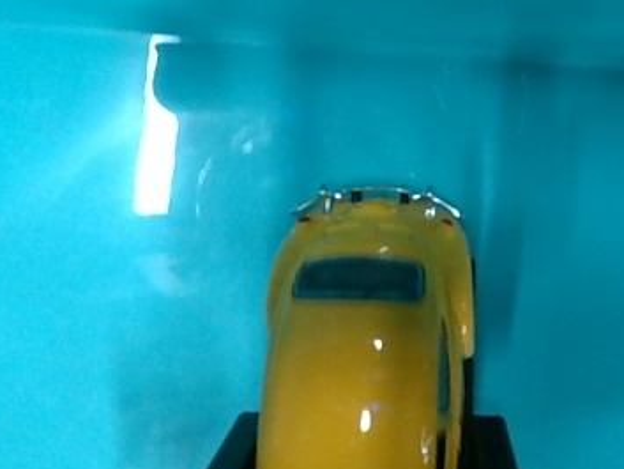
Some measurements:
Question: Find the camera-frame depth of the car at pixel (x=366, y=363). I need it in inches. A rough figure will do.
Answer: 5 in.

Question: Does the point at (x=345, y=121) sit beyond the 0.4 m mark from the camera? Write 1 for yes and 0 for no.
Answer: 0

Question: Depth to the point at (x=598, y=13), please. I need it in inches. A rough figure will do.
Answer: 4 in.

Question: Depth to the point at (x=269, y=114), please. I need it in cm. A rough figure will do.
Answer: 16 cm.

